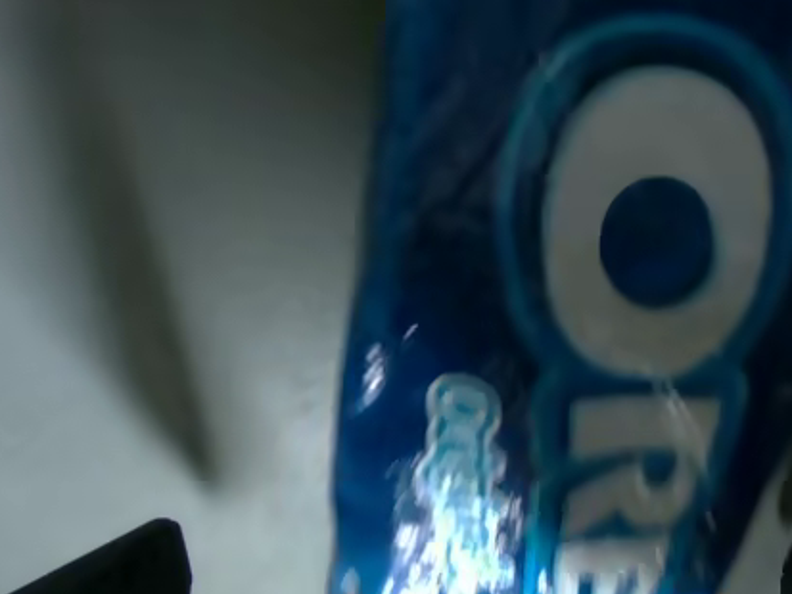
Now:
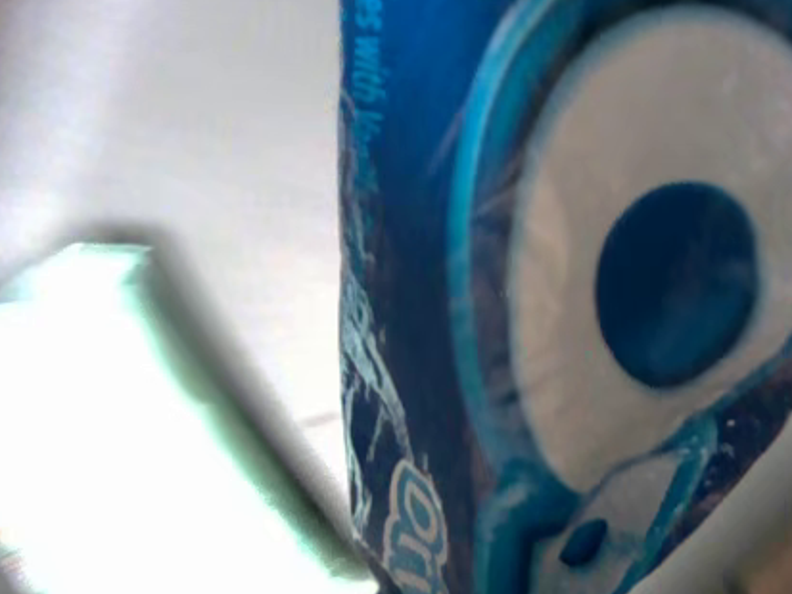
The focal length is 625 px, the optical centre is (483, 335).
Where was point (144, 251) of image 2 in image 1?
out of view
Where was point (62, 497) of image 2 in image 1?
out of view
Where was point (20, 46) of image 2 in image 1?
out of view
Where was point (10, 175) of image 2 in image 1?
out of view
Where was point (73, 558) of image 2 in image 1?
out of view
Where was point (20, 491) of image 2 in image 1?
out of view
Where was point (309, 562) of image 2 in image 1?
out of view
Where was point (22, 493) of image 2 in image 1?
out of view
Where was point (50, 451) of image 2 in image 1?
out of view
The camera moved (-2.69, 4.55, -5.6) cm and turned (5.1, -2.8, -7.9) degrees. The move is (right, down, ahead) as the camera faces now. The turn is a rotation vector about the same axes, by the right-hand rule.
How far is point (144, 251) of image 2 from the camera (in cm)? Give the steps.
Match in image 1: out of view, so can't triangulate
Depth ~ 16.9 cm
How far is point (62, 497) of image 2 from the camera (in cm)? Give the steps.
Match in image 1: out of view, so can't triangulate
Depth ~ 17.1 cm
